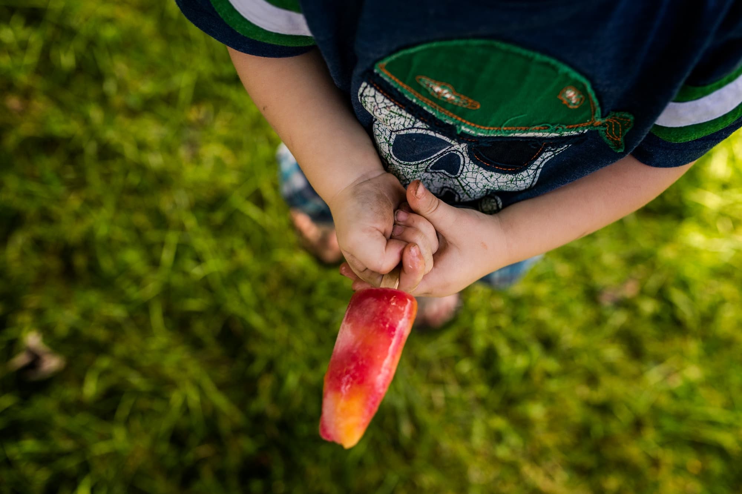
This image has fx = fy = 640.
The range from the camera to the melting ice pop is 338 mm.
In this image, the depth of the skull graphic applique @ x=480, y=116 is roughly 341 mm.
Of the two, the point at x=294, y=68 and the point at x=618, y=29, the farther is the point at x=294, y=68.
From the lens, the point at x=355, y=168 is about 392 mm away.
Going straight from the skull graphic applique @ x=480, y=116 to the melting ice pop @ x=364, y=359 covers 142 mm.
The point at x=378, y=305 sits 339 mm from the camera.
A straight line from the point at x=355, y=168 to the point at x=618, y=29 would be 169 mm long.
